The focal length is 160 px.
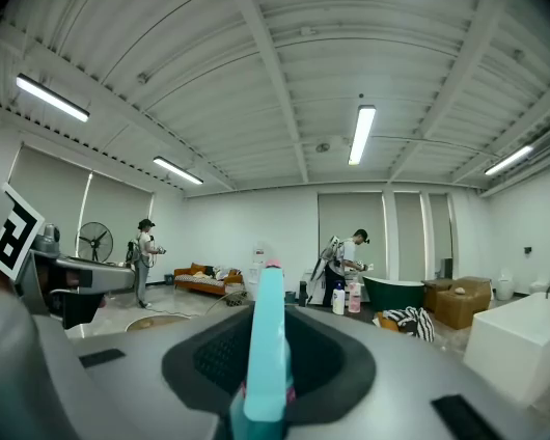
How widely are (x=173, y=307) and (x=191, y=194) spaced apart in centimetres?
332.5

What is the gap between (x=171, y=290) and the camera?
330.5 cm

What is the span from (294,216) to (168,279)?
12.631ft

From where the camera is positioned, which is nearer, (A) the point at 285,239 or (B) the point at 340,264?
(B) the point at 340,264

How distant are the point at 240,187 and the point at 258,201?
0.636 metres

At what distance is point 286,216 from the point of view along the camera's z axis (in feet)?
11.978

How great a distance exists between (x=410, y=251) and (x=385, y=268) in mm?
688

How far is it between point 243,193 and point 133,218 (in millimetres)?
2969

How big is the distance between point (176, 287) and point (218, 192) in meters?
2.837

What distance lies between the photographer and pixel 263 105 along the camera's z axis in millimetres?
1749

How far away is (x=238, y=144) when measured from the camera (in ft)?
8.359

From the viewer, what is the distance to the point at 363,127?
160.0 centimetres

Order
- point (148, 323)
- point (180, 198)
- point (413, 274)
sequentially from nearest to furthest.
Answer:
point (148, 323) < point (413, 274) < point (180, 198)

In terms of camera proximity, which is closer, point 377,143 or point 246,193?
point 377,143

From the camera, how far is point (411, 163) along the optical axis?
8.080 feet

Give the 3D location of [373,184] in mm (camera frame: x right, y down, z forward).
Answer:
(2248, -854, 3241)

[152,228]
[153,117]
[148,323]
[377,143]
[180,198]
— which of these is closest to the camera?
[148,323]

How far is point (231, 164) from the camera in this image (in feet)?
10.386

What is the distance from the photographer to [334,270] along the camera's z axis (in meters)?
2.358

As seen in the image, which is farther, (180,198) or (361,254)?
(180,198)

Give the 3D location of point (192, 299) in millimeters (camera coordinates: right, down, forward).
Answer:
(-1776, 1674, 2871)

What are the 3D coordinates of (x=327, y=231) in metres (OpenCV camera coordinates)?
(1.174, 0.259, 3.392)

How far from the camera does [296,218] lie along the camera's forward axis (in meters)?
3.580
